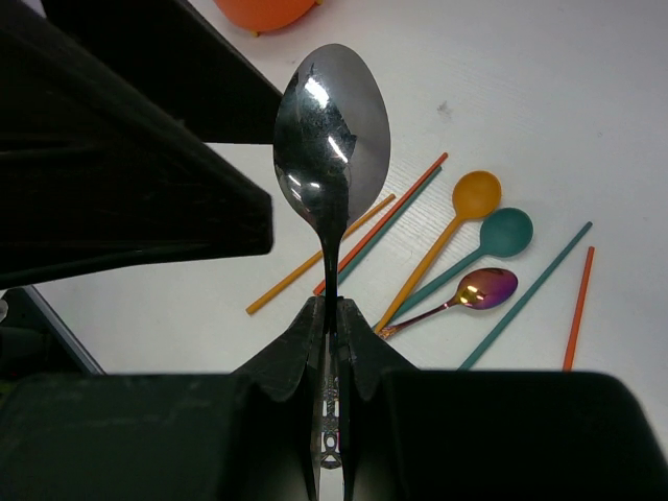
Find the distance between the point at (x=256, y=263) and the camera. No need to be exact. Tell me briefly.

Maybe 17 inches.

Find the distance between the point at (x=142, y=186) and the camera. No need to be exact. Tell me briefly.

Maybe 3 inches.

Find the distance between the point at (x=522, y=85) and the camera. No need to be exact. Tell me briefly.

Maybe 16 inches.

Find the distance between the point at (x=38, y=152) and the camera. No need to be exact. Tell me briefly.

Maybe 3 inches.

